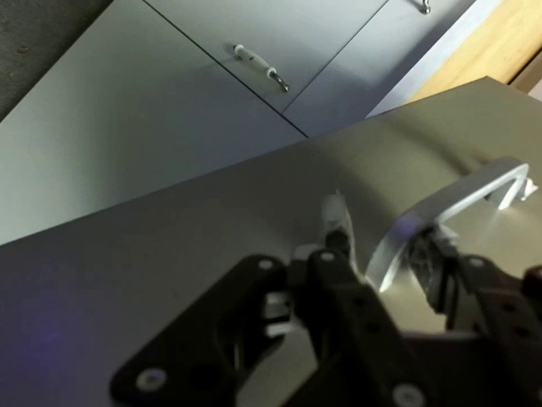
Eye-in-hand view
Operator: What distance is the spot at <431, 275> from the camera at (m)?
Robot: Around 0.14 m.
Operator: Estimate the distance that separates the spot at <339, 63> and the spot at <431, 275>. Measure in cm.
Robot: ~49 cm
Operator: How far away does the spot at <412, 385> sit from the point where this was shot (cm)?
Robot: Around 7 cm.
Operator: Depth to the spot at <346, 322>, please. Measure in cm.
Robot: That's 9 cm.
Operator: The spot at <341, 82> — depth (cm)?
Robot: Approximately 57 cm.
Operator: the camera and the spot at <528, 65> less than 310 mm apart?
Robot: Nope
